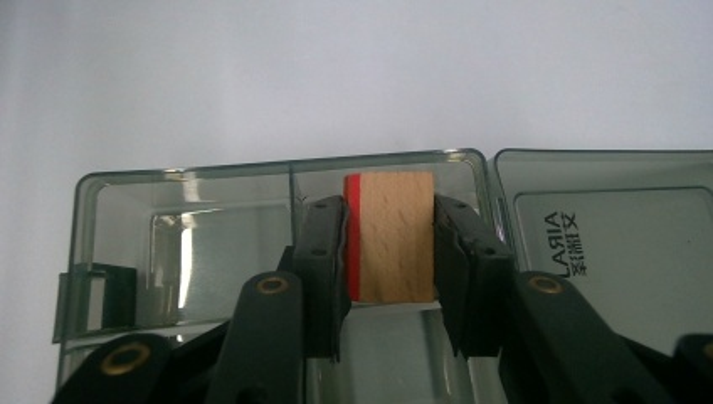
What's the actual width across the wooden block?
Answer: Something like 21 mm.
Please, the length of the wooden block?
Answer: My estimate is 30 mm.
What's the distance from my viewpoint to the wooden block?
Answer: Estimated at 86 mm.
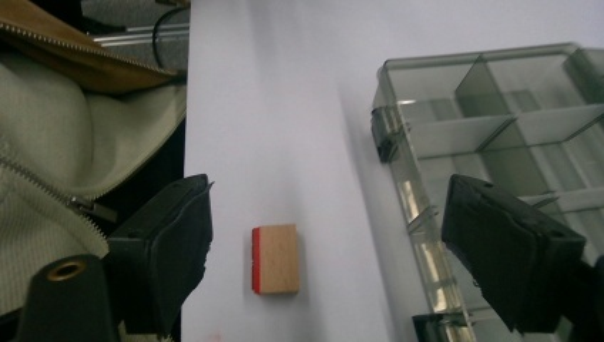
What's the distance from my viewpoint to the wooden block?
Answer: Estimated at 160 mm.
